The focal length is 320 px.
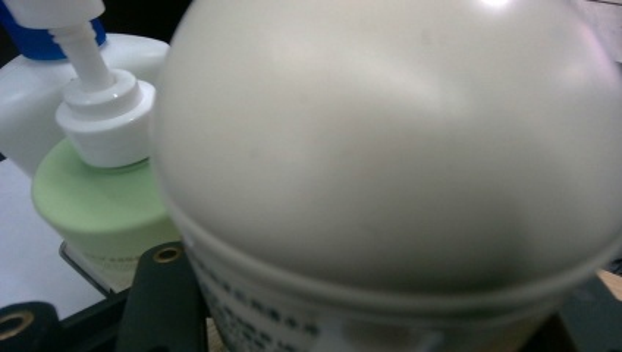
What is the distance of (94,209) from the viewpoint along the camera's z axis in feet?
0.39

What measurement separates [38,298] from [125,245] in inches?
9.65

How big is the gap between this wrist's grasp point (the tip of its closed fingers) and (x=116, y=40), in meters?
0.15

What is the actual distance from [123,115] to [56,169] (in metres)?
0.04

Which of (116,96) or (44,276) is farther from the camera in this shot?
(44,276)

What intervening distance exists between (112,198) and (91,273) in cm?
13.4

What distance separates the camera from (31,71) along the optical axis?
0.532ft

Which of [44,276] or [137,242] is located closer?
[137,242]

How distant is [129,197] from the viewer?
121 mm

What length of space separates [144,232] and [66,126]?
4.8cm

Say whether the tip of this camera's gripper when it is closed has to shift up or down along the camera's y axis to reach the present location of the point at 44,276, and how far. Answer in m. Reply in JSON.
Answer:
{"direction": "down", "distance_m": 0.084}

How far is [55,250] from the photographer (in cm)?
31.1

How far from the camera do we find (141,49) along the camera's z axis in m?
0.17

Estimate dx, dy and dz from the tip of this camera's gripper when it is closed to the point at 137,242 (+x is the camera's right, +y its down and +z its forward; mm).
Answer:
(-74, 17, 7)

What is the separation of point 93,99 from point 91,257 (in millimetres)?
63

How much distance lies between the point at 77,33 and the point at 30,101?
86 mm

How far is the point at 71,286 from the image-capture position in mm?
285

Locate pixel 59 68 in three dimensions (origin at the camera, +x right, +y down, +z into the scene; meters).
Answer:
(-0.129, -0.056, 0.163)

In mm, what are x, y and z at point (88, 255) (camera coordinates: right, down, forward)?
(-89, 32, 127)

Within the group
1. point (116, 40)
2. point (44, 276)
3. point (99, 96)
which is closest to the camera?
point (99, 96)

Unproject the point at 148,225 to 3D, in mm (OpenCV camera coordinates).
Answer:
(-59, 18, 116)

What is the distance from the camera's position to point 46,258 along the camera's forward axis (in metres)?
0.30

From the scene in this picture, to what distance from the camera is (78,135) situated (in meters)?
0.12

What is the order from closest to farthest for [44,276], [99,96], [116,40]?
[99,96], [116,40], [44,276]

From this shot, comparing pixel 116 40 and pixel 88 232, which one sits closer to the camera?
pixel 88 232

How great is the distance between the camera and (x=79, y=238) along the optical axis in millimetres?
117
